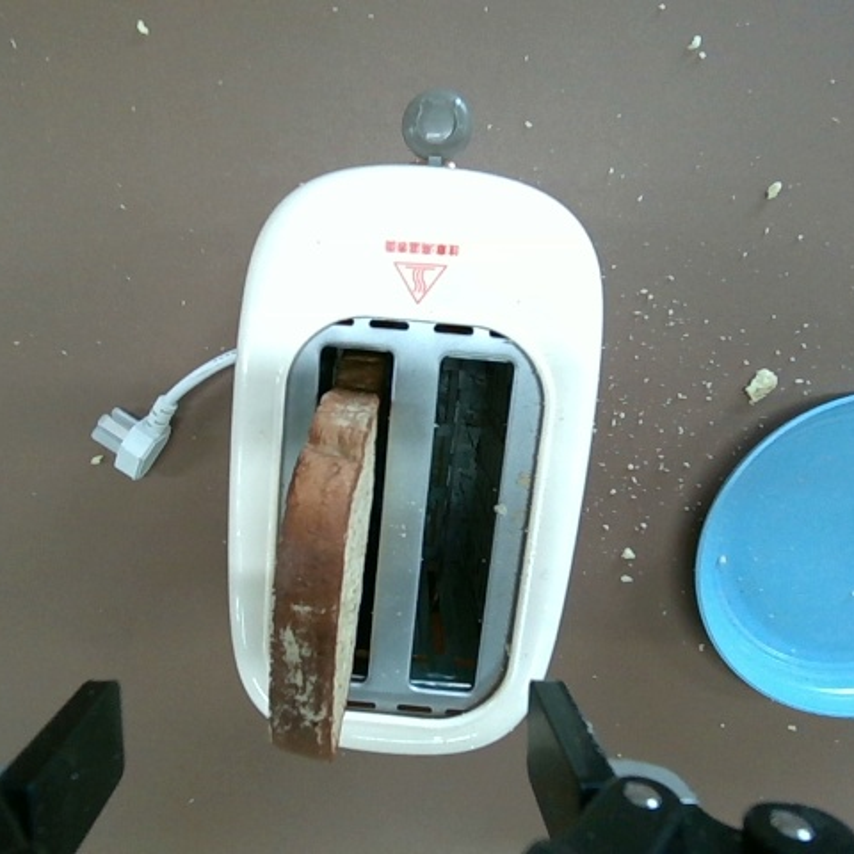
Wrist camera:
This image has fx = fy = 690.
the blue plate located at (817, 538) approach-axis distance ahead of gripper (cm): 24
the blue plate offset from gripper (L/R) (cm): right: 27
